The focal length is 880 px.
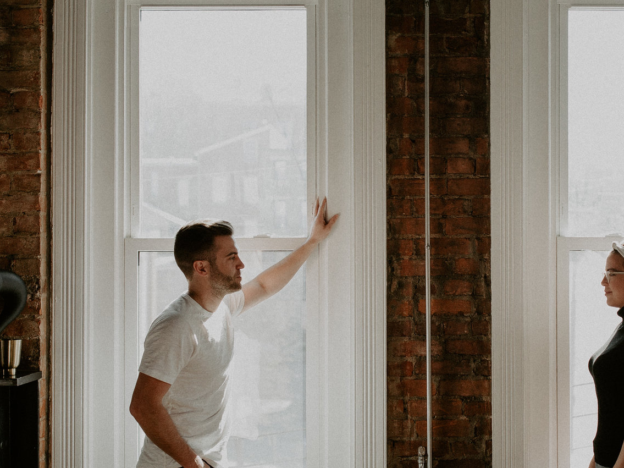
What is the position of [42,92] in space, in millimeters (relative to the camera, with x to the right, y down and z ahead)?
(-1072, -571, 3739)

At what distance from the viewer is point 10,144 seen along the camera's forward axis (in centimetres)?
373

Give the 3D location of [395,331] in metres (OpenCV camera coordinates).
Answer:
(0.34, 0.40, 3.59)

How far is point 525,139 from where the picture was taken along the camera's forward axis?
3591 mm

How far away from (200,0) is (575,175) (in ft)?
5.73

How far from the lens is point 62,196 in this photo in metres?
3.78

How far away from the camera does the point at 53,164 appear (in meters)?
3.79

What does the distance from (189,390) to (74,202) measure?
41.8 inches

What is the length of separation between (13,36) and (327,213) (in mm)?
1439

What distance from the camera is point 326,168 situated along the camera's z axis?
369 centimetres

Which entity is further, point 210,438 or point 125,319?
point 125,319

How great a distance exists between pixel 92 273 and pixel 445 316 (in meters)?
1.48

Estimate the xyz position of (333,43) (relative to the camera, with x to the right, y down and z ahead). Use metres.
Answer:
(0.10, -0.80, 3.73)

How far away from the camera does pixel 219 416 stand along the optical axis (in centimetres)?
322

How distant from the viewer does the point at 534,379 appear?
3573 mm

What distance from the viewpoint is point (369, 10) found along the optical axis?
364 centimetres

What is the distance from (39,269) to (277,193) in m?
0.99

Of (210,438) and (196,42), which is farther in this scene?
(196,42)

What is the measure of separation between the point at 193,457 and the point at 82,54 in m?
1.77

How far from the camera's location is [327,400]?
12.0ft
